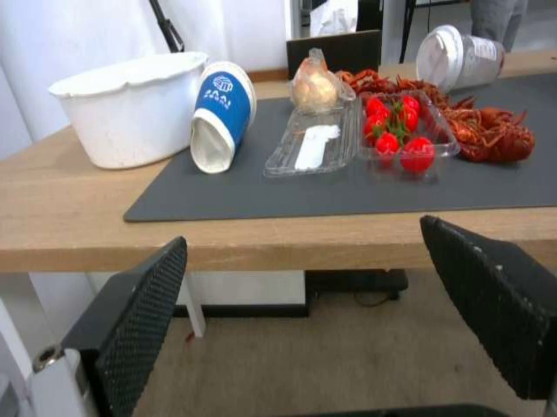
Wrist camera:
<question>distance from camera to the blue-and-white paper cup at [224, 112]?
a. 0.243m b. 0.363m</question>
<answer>b</answer>
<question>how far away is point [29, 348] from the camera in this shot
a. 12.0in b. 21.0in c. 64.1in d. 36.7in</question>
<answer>b</answer>
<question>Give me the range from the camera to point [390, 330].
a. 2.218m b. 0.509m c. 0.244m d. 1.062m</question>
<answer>d</answer>
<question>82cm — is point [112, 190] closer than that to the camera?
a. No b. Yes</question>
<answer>b</answer>
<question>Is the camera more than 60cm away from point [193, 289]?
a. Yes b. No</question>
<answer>a</answer>
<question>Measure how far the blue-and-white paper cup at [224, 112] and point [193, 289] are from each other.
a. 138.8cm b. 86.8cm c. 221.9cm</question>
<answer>b</answer>
